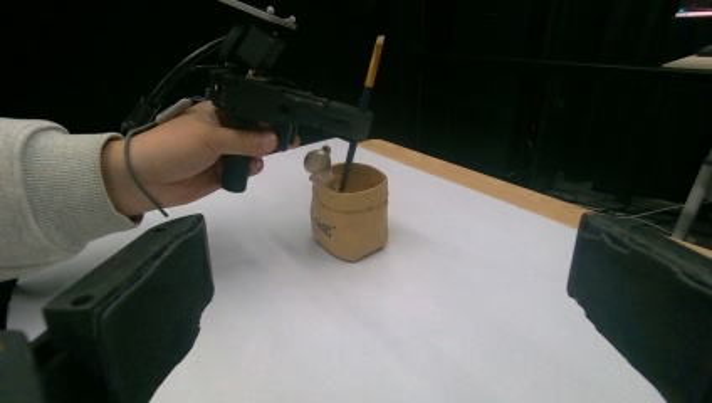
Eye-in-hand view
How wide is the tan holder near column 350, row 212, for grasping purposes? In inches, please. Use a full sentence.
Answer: A gripper closing on the tan holder near column 350, row 212 needs an opening of about 3.0 inches.
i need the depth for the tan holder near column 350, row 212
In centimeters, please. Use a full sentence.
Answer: From where the picture was taken, the tan holder near column 350, row 212 is about 33.8 centimeters away.
